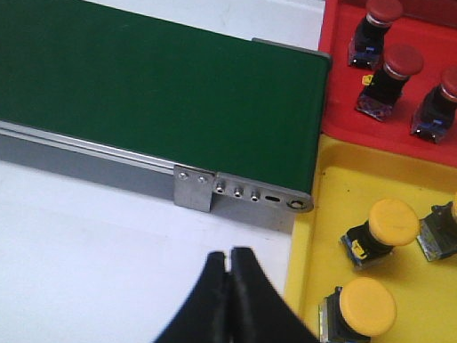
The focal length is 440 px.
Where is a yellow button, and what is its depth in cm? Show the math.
Pixel: (368, 310)
Edge pixels: (349, 325), (385, 289)
Apparent size = sqrt((385 - 349)**2 + (325 - 289)**2) = 51 px
Actual size ~ 3.6 cm
Depth = focal length * actual size / apparent size = 440 * 3.6 / 51 = 31.1 cm
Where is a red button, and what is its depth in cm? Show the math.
Pixel: (382, 5)
Edge pixels: (366, 8), (402, 8)
Apparent size = 402 - 366 = 36 px
Actual size ~ 3.6 cm
Depth = focal length * actual size / apparent size = 440 * 3.6 / 36 = 44.0 cm
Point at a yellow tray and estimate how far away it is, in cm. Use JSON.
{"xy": [449, 338], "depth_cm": 35.9}
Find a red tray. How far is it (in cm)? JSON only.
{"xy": [453, 29], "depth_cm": 55.6}
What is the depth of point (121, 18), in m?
0.42
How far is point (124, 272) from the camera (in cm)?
36.4
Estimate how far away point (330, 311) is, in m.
0.34
